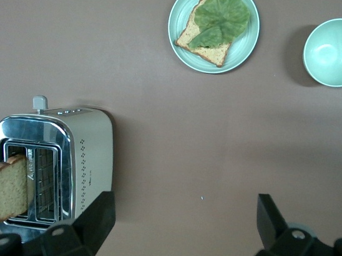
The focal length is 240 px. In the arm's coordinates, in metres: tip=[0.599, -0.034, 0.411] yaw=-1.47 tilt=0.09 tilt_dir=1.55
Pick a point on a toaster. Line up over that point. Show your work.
Toaster: at (62, 162)
Going straight down, the gripper lands at: (212, 128)
Error right in the picture ≈ -0.259 m
Error up in the picture ≈ -0.037 m
Picture right, in the arm's axes = (cos(yaw), sin(yaw)) = (cos(-1.47), sin(-1.47)) = (0.101, -0.995)
Picture up, in the arm's axes = (-sin(yaw), cos(yaw)) = (0.995, 0.101)
Move = error right × picture right + error up × picture up = -0.259 × (0.101, -0.995) + (-0.037) × (0.995, 0.101) = (-0.063, 0.254) m
New position = tip + move = (0.599, -0.034) + (-0.063, 0.254) = (0.536, 0.220) m
Length of the move = √((-0.063)² + 0.254²) = 0.262 m
Lined up to begin with (within 0.02 m)? 0.262 ≥ 0.02, so no
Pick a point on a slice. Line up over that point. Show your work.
Slice: at (13, 186)
Going straight down, the gripper lands at: (212, 128)
Error right in the picture ≈ -0.349 m
Error up in the picture ≈ -0.078 m
Picture right, in the arm's axes = (cos(yaw), sin(yaw)) = (cos(-1.47), sin(-1.47)) = (0.101, -0.995)
Picture up, in the arm's axes = (-sin(yaw), cos(yaw)) = (0.995, 0.101)
Move = error right × picture right + error up × picture up = -0.349 × (0.101, -0.995) + (-0.078) × (0.995, 0.101) = (-0.113, 0.339) m
New position = tip + move = (0.599, -0.034) + (-0.113, 0.339) = (0.486, 0.305) m
Length of the move = √((-0.113)² + 0.339²) = 0.357 m
Lined up to begin with (within 0.02 m)? 0.357 ≥ 0.02, so no
